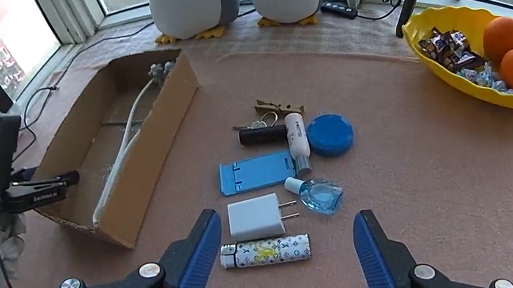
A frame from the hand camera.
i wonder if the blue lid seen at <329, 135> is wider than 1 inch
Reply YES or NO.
YES.
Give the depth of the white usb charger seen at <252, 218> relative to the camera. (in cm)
Estimated at 24.7 centimeters.
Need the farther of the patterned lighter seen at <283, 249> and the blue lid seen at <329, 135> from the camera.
The blue lid, it's more distant.
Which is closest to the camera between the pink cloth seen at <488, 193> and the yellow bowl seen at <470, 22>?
I'd say the pink cloth.
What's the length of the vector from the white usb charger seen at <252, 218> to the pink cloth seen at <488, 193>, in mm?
241 millimeters or so.
